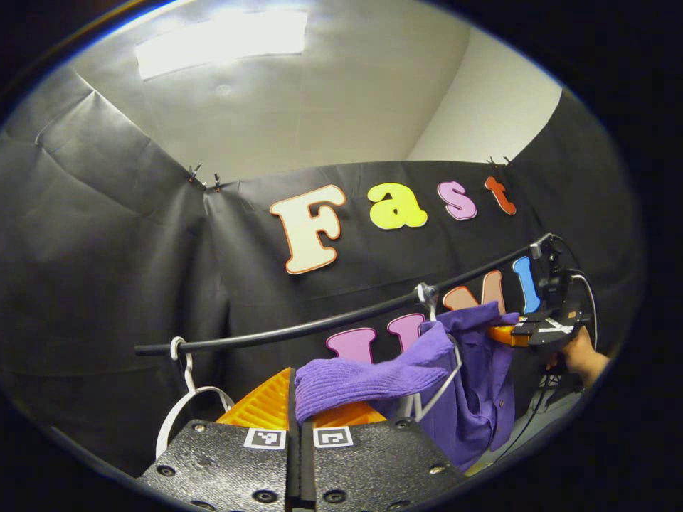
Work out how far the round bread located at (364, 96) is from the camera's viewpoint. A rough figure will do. not in view
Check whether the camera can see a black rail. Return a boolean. true
